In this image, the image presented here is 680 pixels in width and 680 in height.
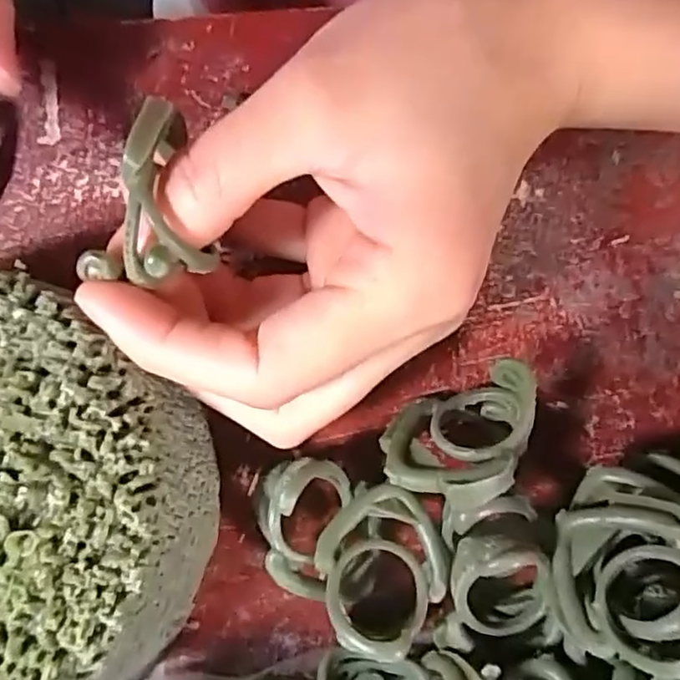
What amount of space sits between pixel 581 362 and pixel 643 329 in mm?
20

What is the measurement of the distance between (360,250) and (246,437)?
2.69 inches

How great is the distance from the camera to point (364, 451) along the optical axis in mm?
169

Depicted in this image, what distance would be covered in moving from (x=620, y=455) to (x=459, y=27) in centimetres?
11.2

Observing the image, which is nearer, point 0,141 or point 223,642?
point 223,642

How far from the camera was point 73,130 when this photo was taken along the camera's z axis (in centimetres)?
19.0

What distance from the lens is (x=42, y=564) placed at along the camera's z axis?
120 millimetres

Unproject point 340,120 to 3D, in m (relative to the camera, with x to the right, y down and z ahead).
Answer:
(0.000, -0.042, 0.122)

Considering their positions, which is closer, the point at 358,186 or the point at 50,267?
the point at 358,186

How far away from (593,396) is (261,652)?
0.11 m

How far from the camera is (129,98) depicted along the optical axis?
0.19 metres

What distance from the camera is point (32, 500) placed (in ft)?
0.40

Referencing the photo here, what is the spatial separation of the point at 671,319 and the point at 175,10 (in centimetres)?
36.4

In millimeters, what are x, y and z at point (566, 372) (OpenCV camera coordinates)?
(61, 9, 171)

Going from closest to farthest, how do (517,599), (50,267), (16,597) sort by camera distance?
(16,597)
(517,599)
(50,267)

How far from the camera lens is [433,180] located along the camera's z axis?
12.3cm

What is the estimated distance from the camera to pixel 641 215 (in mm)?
180

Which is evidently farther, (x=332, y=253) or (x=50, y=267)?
(x=50, y=267)

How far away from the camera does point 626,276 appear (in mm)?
177

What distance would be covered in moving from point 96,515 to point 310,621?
6.5 cm

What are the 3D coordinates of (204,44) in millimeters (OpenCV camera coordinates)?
(-42, -91, 195)

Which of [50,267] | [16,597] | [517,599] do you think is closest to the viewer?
[16,597]

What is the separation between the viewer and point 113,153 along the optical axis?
18.8 centimetres
